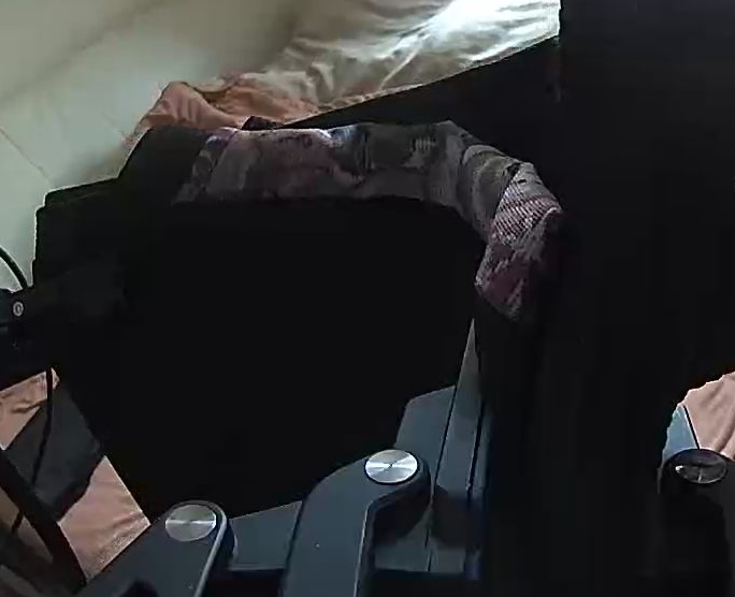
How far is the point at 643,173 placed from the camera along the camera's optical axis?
0.084 meters

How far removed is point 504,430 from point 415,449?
0.014 m

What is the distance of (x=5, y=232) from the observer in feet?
4.129

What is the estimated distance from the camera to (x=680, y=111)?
0.078 metres

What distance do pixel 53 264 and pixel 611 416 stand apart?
0.742 ft

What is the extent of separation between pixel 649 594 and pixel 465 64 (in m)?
1.338

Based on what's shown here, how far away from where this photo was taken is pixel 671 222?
84 millimetres

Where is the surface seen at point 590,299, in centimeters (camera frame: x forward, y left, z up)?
(9.3, -3.1, 0.0)

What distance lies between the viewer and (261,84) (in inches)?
56.31

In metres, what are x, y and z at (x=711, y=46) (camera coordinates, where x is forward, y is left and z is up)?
(0.074, -0.044, 0.032)

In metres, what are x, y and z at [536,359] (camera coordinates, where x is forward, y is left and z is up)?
(0.103, -0.026, -0.010)

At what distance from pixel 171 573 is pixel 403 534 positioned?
32mm

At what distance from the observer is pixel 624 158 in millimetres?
85

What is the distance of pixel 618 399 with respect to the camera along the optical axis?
0.299 ft

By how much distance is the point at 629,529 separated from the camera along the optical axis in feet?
0.286

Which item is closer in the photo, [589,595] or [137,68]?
[589,595]

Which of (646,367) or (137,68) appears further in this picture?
(137,68)

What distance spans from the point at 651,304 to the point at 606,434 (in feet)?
0.065

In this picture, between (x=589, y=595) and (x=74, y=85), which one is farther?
(x=74, y=85)

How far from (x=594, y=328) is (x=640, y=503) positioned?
2.7 cm

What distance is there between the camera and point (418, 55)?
136.6 centimetres
